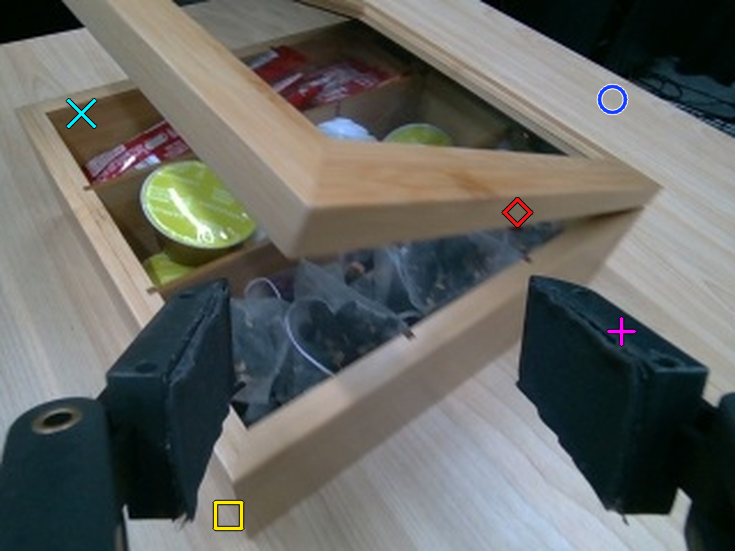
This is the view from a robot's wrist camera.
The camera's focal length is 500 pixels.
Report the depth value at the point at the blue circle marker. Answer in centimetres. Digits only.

46.8

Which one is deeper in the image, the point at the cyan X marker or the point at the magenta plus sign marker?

point at the cyan X marker

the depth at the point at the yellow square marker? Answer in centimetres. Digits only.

20.5

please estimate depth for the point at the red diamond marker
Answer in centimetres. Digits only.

17.3

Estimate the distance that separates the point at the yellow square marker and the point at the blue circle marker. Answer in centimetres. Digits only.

46.4

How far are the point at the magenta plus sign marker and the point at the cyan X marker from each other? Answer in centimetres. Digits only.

27.8

